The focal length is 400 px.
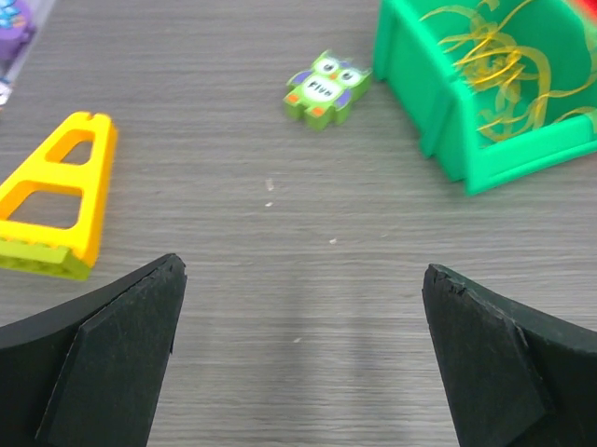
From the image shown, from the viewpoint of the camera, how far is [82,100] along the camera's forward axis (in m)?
0.361

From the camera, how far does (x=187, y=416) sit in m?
0.234

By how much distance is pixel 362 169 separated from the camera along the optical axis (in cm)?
31.2

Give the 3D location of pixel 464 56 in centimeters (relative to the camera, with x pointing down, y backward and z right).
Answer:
(-14.2, -33.6, 14.0)

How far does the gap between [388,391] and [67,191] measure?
267 mm

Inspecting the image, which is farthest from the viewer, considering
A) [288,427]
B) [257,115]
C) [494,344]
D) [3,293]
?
[257,115]

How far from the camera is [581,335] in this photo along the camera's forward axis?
0.080 m

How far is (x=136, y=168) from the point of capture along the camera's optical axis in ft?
1.056

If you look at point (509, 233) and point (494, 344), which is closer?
point (494, 344)

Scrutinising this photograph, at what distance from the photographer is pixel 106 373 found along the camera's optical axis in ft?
0.313

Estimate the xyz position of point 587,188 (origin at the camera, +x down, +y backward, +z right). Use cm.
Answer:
(-2.6, -29.5, 21.8)

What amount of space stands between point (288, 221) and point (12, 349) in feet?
0.755

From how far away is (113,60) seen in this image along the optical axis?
0.385 meters

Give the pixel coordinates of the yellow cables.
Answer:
[504, 74]

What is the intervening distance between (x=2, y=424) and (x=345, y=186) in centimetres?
26.1

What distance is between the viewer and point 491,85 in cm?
32.1

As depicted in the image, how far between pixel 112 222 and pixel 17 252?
0.062 metres

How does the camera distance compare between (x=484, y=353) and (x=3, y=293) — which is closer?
(x=484, y=353)
